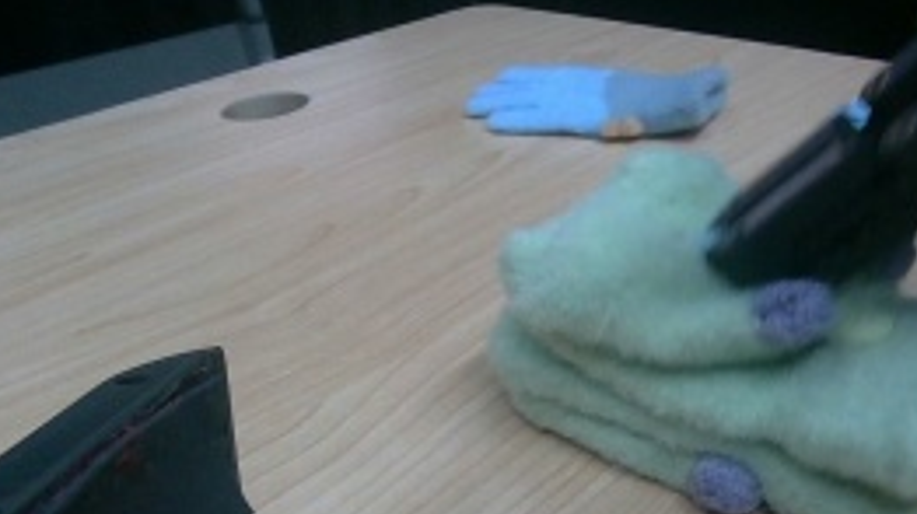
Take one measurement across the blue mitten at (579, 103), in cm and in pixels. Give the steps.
Physical size: about 12.7 cm
Edges: (470, 103), (722, 103)
Size in the image = 722 - 470 = 252 px
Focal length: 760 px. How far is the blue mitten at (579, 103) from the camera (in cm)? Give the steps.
Distance = focal length * physical size / size in the image = 760 * 12.7 / 252 = 38.3 cm
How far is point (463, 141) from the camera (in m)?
0.368
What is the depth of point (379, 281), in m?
0.262
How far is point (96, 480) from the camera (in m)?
0.066
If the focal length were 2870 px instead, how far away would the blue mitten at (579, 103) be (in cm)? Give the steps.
Distance = focal length * physical size / size in the image = 2870 * 12.7 / 252 = 144.6 cm
